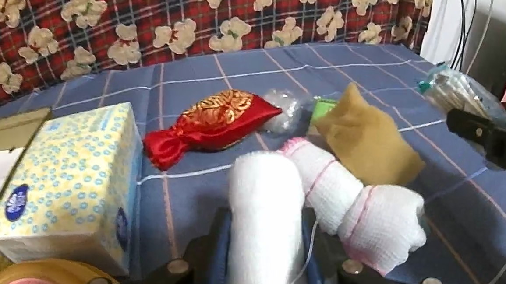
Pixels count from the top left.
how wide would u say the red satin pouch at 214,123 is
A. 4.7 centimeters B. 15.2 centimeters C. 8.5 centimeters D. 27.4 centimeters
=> A
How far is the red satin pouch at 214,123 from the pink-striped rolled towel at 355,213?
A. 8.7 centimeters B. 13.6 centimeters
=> B
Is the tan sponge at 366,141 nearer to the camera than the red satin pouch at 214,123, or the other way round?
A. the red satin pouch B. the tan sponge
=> B
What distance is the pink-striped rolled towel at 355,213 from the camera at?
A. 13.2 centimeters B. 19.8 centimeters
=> A
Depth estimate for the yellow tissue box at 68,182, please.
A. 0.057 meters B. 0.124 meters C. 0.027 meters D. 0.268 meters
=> B
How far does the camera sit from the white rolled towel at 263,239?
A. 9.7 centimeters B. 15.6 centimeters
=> A
